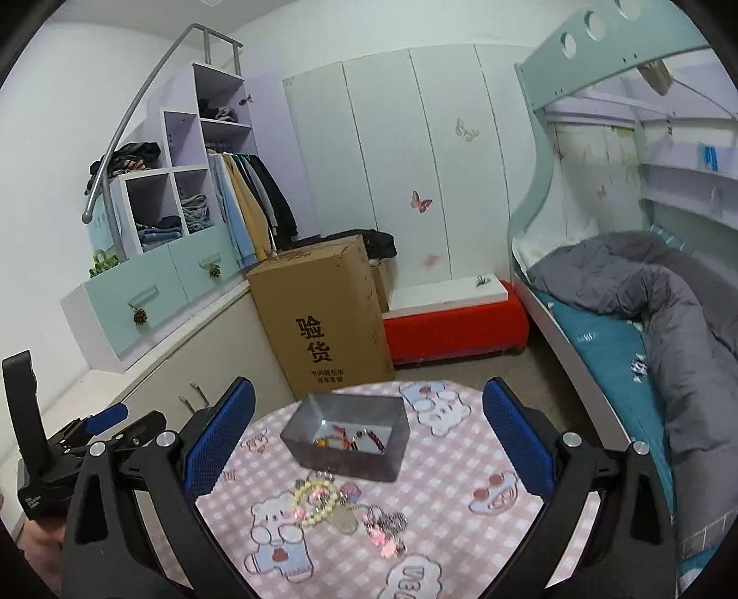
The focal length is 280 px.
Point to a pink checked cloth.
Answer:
(461, 498)

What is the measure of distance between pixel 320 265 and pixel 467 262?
99.3cm

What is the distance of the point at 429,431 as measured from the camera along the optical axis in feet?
1.175

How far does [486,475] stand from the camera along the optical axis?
0.269 m

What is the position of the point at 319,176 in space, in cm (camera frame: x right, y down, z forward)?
(-28.3, -72.9, 154.8)

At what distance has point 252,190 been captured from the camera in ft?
4.120

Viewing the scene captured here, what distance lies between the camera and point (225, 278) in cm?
111.6

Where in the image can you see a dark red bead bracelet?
(374, 437)

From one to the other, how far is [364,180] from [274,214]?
543mm

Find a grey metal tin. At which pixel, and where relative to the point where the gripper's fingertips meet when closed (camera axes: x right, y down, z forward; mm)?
[392, 456], offset (27, 142, 162)

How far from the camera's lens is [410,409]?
407 mm

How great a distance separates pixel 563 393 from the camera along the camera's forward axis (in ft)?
3.541

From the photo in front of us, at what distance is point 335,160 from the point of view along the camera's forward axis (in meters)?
1.497

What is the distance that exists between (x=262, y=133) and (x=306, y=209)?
22.00 inches

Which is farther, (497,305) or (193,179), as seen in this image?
(497,305)

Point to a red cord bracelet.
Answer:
[339, 436]

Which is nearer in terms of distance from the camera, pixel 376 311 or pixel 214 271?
pixel 214 271

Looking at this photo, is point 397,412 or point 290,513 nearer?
point 290,513

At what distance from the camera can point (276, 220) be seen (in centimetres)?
141.3

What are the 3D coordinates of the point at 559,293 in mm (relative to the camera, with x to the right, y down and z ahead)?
(848, -31, 1059)

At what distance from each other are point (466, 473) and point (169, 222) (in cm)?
115.0
